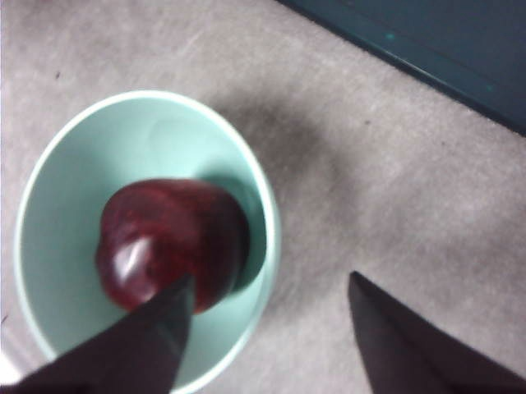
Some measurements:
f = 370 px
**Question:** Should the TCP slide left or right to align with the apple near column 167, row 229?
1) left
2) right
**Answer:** 1

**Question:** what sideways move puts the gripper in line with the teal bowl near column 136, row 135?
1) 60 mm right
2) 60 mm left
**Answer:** 2

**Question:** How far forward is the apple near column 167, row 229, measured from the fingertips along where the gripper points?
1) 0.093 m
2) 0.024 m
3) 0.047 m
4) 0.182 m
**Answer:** 2

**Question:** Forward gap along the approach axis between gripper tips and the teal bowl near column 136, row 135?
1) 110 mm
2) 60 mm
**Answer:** 2

